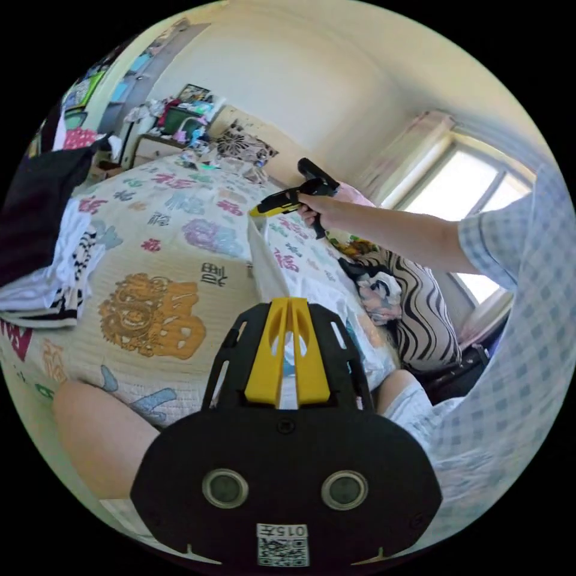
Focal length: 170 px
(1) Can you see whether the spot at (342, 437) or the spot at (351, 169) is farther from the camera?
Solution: spot at (351, 169)
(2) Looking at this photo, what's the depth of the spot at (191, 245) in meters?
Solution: 0.407
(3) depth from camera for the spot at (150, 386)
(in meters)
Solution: 0.173
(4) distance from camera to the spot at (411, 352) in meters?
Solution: 0.644
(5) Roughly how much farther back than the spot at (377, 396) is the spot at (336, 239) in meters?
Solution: 0.783
